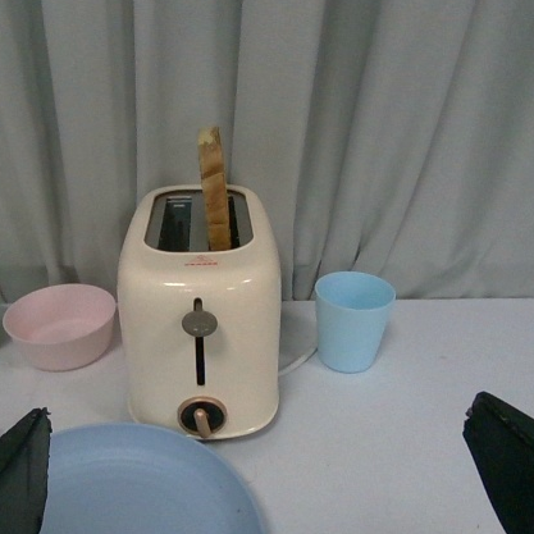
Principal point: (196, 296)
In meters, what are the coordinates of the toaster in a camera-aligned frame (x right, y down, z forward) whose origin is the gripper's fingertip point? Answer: (-0.005, -0.013, 0.255)
